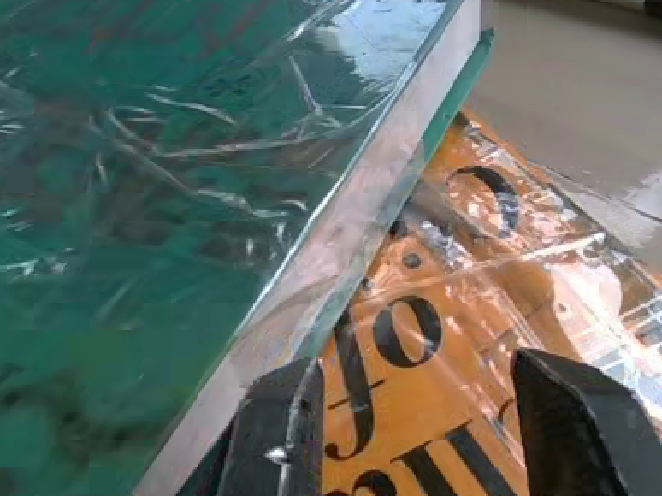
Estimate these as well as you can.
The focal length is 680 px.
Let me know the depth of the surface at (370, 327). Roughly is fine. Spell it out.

One hundred forty-six millimetres

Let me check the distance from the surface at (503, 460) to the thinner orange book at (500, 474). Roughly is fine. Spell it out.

Three millimetres

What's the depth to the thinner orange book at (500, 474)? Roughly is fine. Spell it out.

One hundred twenty-one millimetres

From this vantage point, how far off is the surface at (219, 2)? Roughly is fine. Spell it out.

Two hundred three millimetres

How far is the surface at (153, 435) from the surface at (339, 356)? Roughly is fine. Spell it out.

Fifty-one millimetres

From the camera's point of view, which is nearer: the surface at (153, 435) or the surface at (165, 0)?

The surface at (153, 435)

